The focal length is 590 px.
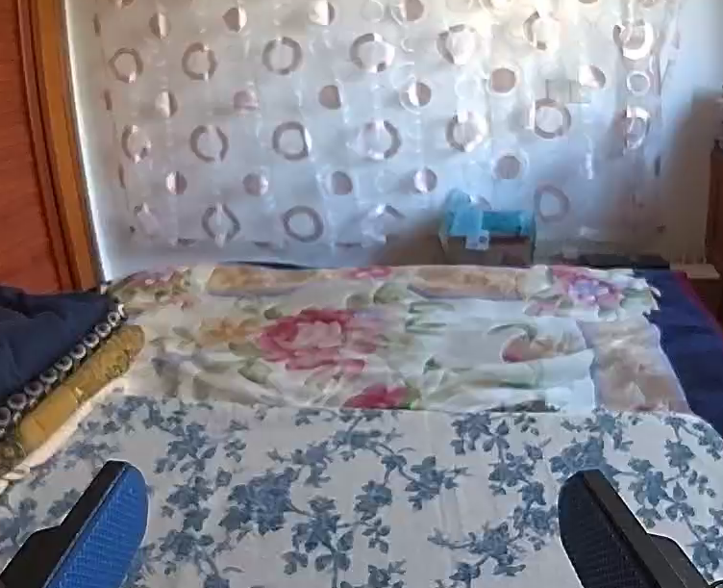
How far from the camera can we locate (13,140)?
1.143 m

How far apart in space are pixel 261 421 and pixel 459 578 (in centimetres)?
22.1

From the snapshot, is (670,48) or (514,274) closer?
(514,274)

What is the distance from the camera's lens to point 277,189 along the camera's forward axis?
216.5cm

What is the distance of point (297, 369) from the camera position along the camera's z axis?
109.5 cm

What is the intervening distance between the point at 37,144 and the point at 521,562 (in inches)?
53.56

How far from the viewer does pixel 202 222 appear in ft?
7.381

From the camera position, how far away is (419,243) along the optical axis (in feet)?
7.158

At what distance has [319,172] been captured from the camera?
2129mm

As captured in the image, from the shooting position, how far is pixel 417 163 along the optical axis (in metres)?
2.082

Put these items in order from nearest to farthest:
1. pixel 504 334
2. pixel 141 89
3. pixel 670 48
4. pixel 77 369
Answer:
1. pixel 77 369
2. pixel 504 334
3. pixel 670 48
4. pixel 141 89

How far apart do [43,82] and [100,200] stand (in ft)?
3.596

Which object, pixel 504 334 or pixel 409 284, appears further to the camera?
pixel 409 284

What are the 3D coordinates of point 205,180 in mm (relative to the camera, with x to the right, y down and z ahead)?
(-595, -436, 2186)

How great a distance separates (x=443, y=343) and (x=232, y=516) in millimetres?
846

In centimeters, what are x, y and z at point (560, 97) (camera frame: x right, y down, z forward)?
(69.7, -68.7, 191.2)

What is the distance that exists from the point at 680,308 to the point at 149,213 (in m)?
1.926

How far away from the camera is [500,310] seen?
128.0 centimetres

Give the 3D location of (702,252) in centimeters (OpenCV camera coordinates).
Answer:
(132.7, -16.7, 203.3)

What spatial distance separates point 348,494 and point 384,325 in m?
0.882

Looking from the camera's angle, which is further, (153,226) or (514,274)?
(153,226)

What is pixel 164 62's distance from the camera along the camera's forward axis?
2028 millimetres

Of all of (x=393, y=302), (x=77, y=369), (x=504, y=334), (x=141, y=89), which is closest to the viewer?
(x=77, y=369)
